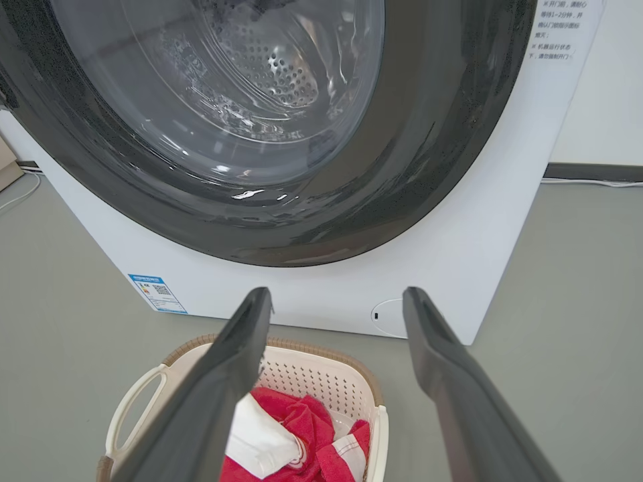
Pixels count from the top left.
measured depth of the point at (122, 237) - 20.2 in
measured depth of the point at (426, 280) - 17.1 in
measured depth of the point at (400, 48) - 9.1 in
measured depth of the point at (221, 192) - 15.3 in
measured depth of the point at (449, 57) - 8.6 in
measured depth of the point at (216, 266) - 20.1 in
